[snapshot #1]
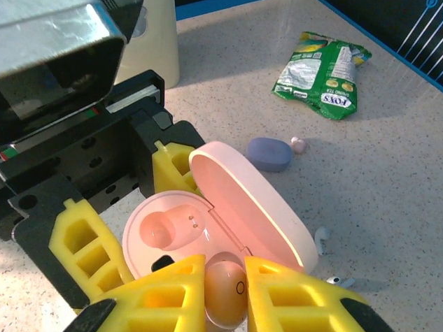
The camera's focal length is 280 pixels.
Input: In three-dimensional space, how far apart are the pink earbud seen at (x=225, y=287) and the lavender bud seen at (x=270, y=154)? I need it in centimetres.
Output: 28
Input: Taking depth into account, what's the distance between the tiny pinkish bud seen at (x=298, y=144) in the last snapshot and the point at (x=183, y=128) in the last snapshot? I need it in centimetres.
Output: 28
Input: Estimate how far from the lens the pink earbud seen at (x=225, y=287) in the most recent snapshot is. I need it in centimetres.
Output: 8
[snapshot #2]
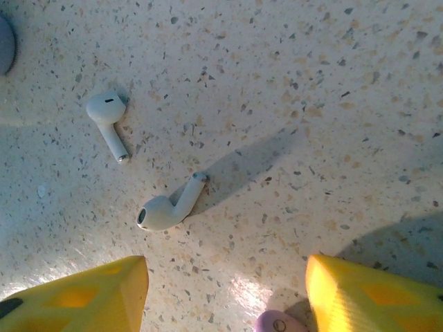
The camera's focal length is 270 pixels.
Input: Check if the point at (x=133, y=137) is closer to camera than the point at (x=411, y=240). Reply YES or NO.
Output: NO
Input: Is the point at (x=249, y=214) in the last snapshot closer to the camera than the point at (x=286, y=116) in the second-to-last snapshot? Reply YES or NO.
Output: YES
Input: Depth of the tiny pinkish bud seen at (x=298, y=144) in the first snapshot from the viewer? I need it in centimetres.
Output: 38
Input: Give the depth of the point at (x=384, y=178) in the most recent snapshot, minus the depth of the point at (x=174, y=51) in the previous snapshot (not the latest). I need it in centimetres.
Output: -33
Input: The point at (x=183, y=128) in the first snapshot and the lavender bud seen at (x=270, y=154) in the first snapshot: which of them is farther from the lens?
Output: lavender bud seen at (x=270, y=154) in the first snapshot
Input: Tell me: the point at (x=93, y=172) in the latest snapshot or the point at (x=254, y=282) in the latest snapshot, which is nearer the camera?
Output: point at (x=254, y=282) in the latest snapshot
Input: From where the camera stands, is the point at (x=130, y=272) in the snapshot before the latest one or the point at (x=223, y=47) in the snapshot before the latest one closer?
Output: point at (x=130, y=272) in the snapshot before the latest one
